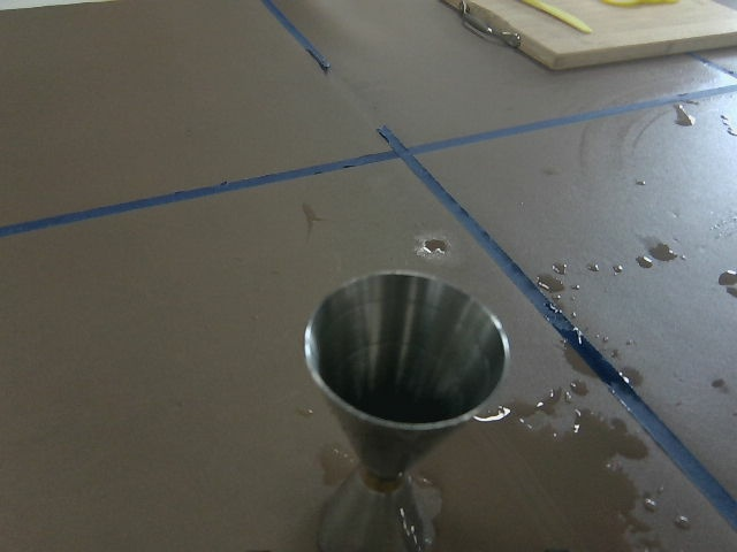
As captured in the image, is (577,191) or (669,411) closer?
(669,411)

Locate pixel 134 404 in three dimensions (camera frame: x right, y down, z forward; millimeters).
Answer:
(-106, 57, 242)

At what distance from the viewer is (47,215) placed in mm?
332

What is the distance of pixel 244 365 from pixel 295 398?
0.104 feet

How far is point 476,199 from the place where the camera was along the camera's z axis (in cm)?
36.8

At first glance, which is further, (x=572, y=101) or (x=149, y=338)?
(x=572, y=101)

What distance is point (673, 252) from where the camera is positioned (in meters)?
0.338

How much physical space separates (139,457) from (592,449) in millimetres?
195

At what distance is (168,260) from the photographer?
0.309 m

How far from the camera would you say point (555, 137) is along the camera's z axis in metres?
0.435

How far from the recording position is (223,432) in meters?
0.234

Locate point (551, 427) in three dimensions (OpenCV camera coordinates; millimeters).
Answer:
(83, 67, 243)

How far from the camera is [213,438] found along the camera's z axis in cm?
23.1

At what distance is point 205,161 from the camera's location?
38.3cm

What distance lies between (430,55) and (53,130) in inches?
13.71

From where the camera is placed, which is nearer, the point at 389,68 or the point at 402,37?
the point at 389,68

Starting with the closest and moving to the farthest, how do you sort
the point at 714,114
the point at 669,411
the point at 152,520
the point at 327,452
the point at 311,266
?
the point at 152,520 → the point at 327,452 → the point at 669,411 → the point at 311,266 → the point at 714,114

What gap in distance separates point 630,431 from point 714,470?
3.6cm

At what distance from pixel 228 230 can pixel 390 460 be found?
21.7 cm

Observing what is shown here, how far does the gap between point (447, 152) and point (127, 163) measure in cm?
23.3

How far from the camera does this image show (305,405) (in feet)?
0.806

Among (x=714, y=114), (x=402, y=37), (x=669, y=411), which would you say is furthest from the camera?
(x=402, y=37)

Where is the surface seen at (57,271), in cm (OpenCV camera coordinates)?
(-17.4, -0.4, 29.8)
